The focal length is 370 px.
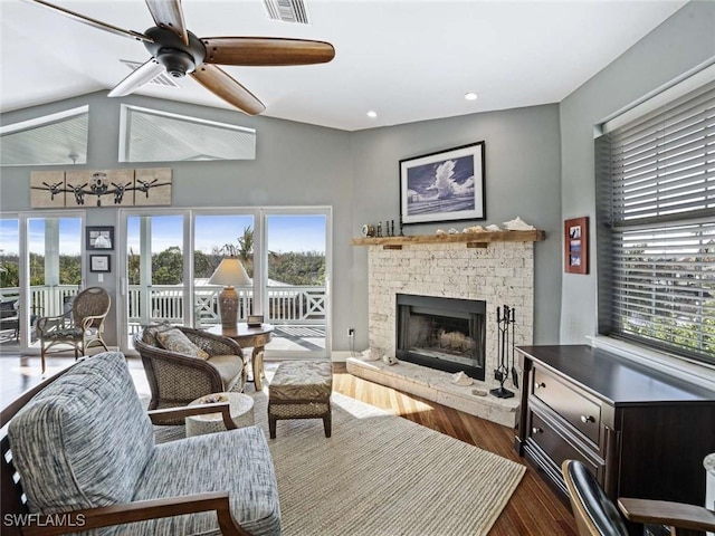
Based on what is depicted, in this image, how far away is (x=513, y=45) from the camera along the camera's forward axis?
8.41 ft

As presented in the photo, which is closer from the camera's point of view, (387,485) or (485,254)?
(387,485)

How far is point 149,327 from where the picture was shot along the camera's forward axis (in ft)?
10.3

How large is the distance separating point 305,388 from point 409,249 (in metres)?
2.08

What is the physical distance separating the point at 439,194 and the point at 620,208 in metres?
1.70

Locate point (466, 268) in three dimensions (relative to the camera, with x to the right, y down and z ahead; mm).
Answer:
(1113, 6, 3740)

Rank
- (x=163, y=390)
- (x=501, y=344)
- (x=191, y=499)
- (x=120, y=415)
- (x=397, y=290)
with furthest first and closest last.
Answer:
(x=397, y=290), (x=501, y=344), (x=163, y=390), (x=120, y=415), (x=191, y=499)

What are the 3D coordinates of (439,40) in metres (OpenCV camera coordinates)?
(0.58, -1.62, 2.60)

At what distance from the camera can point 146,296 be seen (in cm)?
508

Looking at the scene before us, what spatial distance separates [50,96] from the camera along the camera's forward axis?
4.85 meters

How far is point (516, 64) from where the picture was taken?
109 inches

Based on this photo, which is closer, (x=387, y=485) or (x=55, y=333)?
(x=387, y=485)

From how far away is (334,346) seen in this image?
4.79 metres

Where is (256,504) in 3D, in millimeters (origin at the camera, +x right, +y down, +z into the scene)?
(-381, 890, 1380)

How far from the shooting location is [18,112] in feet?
16.6

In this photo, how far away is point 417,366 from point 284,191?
2750mm

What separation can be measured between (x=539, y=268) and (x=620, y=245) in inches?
30.4

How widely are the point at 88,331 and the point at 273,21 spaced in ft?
14.4

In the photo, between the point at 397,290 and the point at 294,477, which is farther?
the point at 397,290

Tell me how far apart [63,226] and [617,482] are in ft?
21.5

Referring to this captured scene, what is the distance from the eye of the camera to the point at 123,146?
198 inches

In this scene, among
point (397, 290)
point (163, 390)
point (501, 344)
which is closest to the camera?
point (163, 390)

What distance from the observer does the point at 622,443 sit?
167 cm
